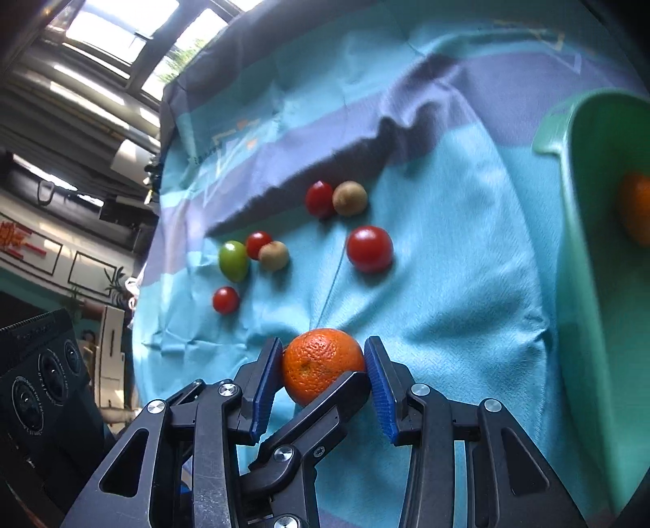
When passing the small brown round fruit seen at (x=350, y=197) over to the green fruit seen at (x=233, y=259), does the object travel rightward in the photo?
No
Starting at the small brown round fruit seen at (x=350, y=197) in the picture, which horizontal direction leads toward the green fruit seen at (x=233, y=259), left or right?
Left
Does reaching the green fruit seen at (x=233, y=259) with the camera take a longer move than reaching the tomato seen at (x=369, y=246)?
Yes
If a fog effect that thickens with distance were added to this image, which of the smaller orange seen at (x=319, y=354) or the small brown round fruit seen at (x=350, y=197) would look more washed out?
The small brown round fruit
